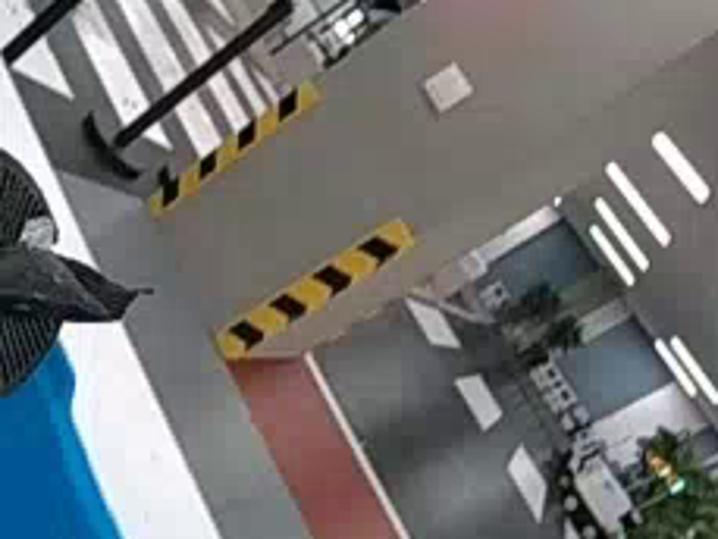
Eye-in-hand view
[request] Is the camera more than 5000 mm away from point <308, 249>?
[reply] no
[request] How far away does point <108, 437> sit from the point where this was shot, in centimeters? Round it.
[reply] approx. 40 cm
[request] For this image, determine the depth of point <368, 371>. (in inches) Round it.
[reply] approx. 165 in
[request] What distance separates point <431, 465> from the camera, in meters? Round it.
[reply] approx. 4.23 m
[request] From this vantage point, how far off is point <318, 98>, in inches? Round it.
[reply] approx. 97 in
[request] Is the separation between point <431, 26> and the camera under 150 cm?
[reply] no
